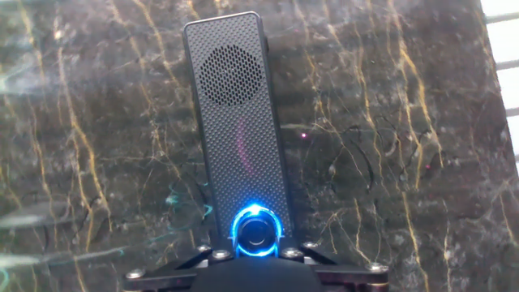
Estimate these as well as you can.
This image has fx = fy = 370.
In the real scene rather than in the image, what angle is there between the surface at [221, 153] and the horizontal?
5 degrees
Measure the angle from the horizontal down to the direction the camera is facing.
87 degrees
